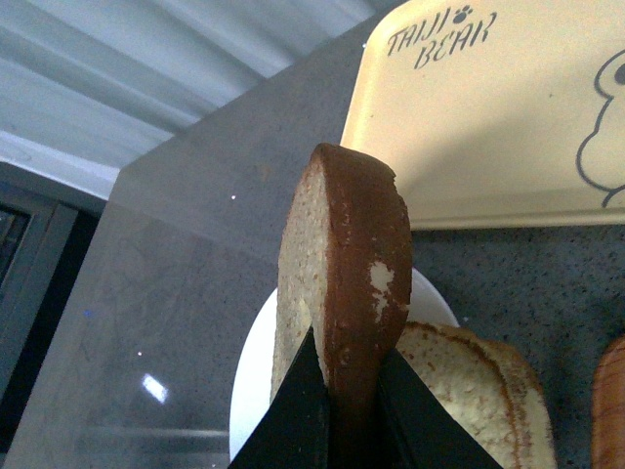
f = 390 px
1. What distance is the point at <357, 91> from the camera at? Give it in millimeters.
368 mm from the camera.
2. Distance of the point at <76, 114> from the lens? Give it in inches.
It's roughly 29.9 in from the lens.
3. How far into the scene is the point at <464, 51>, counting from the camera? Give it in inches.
Estimated at 11.6 in.
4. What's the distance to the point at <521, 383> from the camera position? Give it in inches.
Estimated at 5.2 in.
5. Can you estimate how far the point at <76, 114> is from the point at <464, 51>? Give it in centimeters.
About 75.2 cm.
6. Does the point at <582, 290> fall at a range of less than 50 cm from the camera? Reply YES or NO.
YES.
